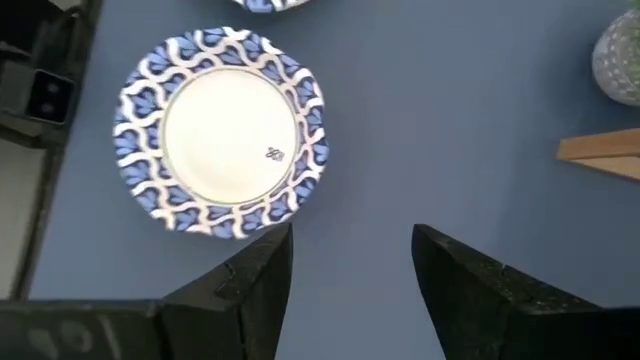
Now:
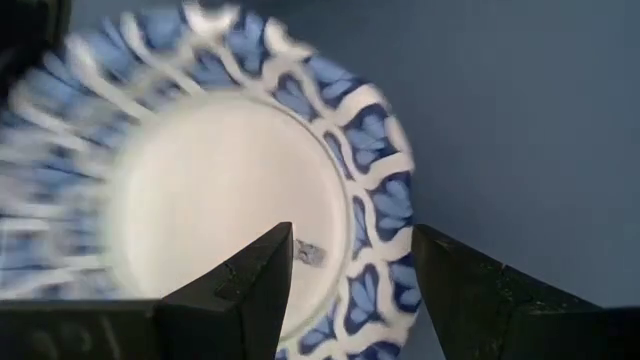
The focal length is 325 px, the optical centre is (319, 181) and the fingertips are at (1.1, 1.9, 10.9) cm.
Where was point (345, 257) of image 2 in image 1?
[294, 154]
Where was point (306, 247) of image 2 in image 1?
[274, 151]
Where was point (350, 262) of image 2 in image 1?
[296, 155]
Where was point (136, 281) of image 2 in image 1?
[174, 169]
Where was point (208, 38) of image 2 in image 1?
[234, 41]
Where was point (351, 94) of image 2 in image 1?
[298, 71]
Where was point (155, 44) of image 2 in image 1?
[208, 43]
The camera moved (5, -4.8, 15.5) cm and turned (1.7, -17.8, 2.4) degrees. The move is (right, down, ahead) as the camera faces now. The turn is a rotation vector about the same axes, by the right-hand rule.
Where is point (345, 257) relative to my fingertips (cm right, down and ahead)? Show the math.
Same point in image 1: (294, 154)
Lens distortion: small
With the camera's turn undone = (294, 154) rotated by (-1.7, 17.8, -2.4) degrees = (395, 162)
Shift in y = 162 - 257 = -95 px
Pixels from centre = 162 - 181 = -19 px
Depth = (focal length · move down - pixels from centre · move ahead) / shift = (325 · (-4.8) - (-19) · 15.5) / (-95) = (-1560 - (-294.5)) / (-95) = -1265.5 / (-95) = 13.3 cm
Right of the camera = (x - centre x) · depth / focal length = (345 - 319) · 13.3 / 325 = 1.1 cm
Down from the camera = (y - centre y) · depth / focal length = (257 - 181) · 13.3 / 325 = 3.1 cm
Offset = (right, down, depth) - fingertips = (1.1, 3.1, 13.3) - (1.1, 1.9, 10.9) = (0.0, 1.2, 2.4) cm
Would closing now pinch that exact spot? no
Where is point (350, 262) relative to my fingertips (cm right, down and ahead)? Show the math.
Same point in image 1: (296, 155)
Lens distortion: small
With the camera's turn undone = (296, 155) rotated by (-1.7, 17.8, -2.4) degrees = (398, 163)
Shift in y = 163 - 262 = -99 px
Pixels from centre = 163 - 181 = -18 px
Depth = (focal length · move down - pixels from centre · move ahead) / shift = (325 · (-4.8) - (-18) · 15.5) / (-99) = (-1560 - (-279)) / (-99) = -1281 / (-99) = 12.9 cm
Right of the camera = (x - centre x) · depth / focal length = (350 - 319) · 12.9 / 325 = 1.2 cm
Down from the camera = (y - centre y) · depth / focal length = (262 - 181) · 12.9 / 325 = 3.2 cm
Offset = (right, down, depth) - fingertips = (1.2, 3.2, 12.9) - (1.1, 1.9, 10.9) = (0.1, 1.3, 2.0) cm
Would closing now pinch that exact spot? no
